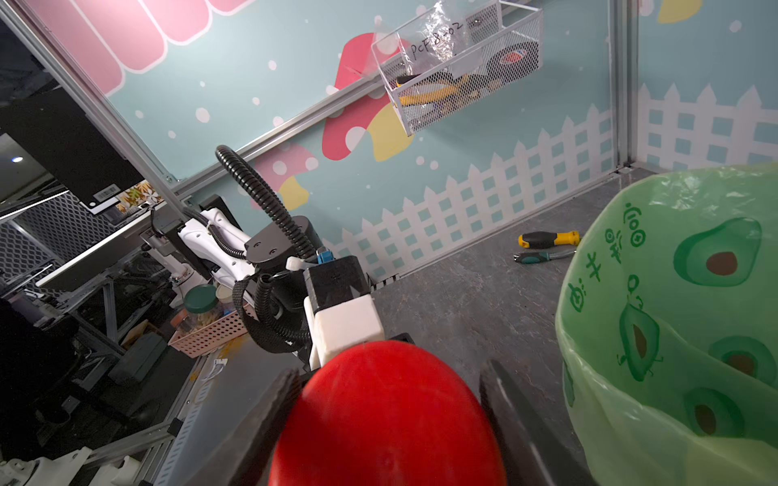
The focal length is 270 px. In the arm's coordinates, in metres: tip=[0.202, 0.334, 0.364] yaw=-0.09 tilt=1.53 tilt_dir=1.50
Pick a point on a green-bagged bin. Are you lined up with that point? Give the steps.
Green-bagged bin: at (668, 316)
Spot straight below the gripper: (384, 390)
Gap right in the image ≈ 0.198 m
Gap up in the image ≈ 0.126 m
Image right, in the arm's axes = (cos(yaw), sin(yaw)) = (cos(-0.09), sin(-0.09)) = (0.996, -0.090)
Image up, in the arm's axes = (-sin(yaw), cos(yaw)) = (0.090, 0.996)
Move = gap right × image right + gap up × image up = 0.198 × (0.996, -0.090) + 0.126 × (0.090, 0.996) = (0.209, 0.108) m
New position = tip + move = (0.202, 0.334) + (0.209, 0.108) = (0.411, 0.442) m
Length of the move = √(0.209² + 0.108²) = 0.235 m
Lined up (within 0.02 m)? 0.235 ≥ 0.02, so no
